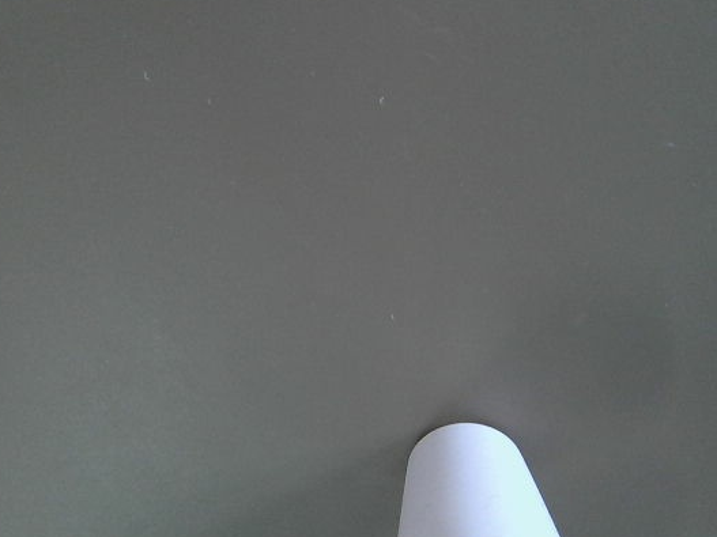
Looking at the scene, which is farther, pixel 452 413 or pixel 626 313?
pixel 452 413

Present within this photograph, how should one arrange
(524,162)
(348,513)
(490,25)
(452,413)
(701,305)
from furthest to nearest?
(348,513), (452,413), (701,305), (524,162), (490,25)

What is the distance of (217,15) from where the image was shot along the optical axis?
21.8 cm

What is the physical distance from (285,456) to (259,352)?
0.060 m

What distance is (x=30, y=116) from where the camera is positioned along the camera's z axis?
0.767 feet

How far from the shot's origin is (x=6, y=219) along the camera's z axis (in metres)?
0.252

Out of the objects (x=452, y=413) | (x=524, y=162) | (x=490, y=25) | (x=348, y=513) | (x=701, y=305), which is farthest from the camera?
(x=348, y=513)

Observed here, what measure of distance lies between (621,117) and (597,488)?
0.583 ft

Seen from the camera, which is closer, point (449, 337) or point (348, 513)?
point (449, 337)

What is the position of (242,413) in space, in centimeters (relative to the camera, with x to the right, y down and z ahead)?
(-5.4, 6.8, 29.2)

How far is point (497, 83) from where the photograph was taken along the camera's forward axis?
22.6cm

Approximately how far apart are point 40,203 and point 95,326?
0.059m

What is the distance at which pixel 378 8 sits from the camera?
0.216 metres

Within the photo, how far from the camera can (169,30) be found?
220mm

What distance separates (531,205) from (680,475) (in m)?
0.158

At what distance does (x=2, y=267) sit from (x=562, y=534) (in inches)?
11.56

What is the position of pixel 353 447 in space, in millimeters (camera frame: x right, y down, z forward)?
(-3, 85, 300)

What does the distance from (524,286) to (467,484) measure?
0.082m

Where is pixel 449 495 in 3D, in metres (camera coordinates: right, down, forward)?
(0.034, 0.086, 0.239)

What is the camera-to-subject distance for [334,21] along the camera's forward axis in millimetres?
218

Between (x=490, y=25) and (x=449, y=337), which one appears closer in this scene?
(x=490, y=25)

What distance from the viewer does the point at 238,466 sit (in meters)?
0.307

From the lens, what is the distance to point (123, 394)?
29.0cm
